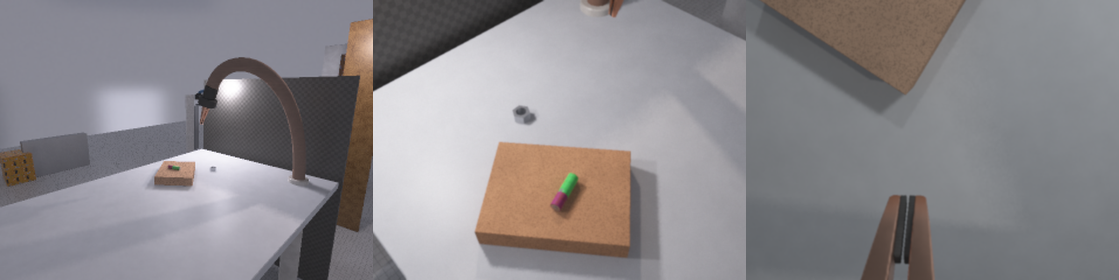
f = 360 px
**Looking at this photo, what's the depth of the surface at (1037, 143)? Tell me briefly.**
Depth: 40.4cm.

**hey which is further back, the surface at (978, 71) or the surface at (752, 165)
Answer in a sentence.**
The surface at (752, 165) is more distant.

**Judge whether the surface at (979, 67) lies more than 95cm away from the camera.**
No.

